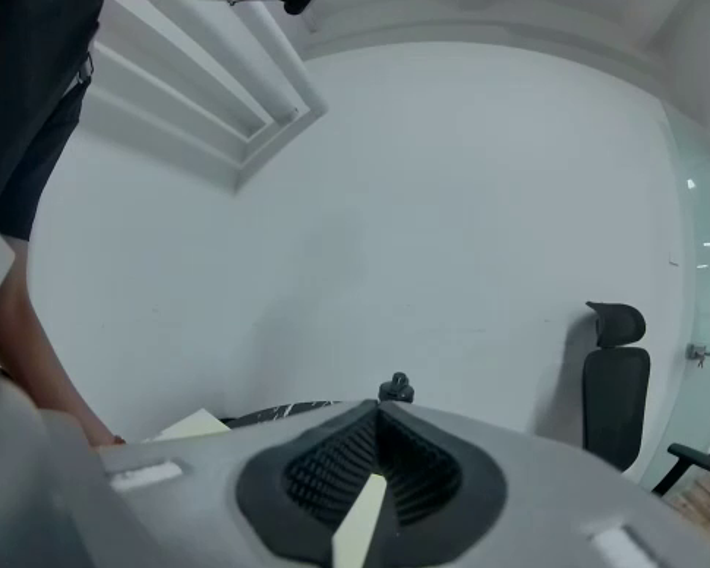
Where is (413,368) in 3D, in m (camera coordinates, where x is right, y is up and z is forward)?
(0.243, -0.353, 0.865)

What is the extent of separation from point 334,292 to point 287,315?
27.8 centimetres

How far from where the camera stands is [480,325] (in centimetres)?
78.6

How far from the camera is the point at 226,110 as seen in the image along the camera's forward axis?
97.9 cm

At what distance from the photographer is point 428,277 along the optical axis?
0.86 metres

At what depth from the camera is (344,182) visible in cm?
98.2

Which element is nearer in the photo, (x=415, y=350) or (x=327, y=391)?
(x=415, y=350)

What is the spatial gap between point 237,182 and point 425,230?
3.676 ft

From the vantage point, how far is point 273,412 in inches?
25.71

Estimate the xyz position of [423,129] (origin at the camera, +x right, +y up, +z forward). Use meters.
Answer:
(0.302, 0.710, 0.869)

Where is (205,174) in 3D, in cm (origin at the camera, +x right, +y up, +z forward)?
(-79.6, 58.1, 100.4)

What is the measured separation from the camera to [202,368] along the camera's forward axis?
1075 mm

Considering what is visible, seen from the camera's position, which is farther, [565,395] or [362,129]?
[362,129]

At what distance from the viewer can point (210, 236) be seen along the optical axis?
1.09 metres

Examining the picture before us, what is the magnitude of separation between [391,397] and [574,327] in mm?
834

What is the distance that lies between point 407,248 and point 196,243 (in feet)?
3.44

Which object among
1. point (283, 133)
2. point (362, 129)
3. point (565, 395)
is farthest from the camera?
point (283, 133)

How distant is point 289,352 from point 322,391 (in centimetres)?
25.6

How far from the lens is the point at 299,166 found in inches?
41.93

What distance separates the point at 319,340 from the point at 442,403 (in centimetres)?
61.6

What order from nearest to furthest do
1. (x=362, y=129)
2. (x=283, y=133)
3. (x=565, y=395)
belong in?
(x=565, y=395), (x=362, y=129), (x=283, y=133)

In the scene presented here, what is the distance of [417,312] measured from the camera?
866mm
